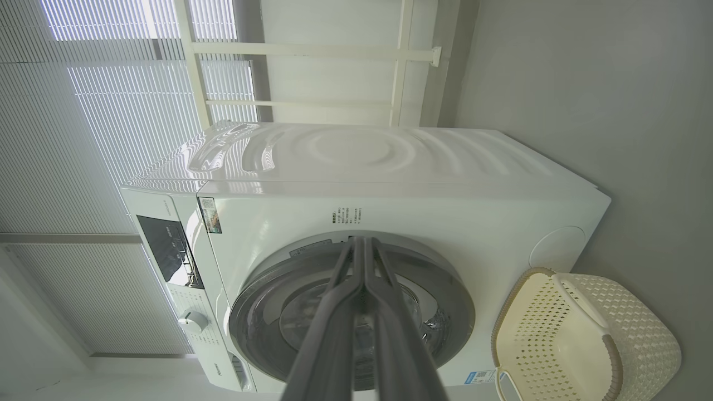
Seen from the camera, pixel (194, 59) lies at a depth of 988 millimetres.
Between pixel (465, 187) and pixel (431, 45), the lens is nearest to pixel (465, 187).
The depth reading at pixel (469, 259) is 470 millimetres.
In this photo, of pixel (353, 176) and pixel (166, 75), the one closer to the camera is pixel (353, 176).
